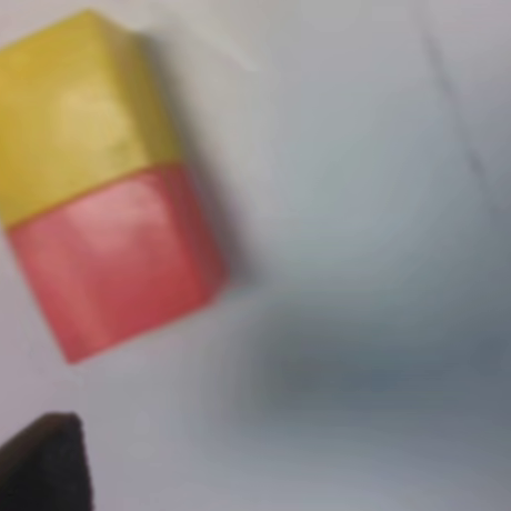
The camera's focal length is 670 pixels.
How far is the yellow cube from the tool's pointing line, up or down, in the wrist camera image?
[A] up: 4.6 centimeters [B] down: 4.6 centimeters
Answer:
A
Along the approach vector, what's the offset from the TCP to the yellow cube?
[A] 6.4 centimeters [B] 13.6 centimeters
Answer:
A
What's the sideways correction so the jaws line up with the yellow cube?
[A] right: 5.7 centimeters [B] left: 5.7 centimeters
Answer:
B
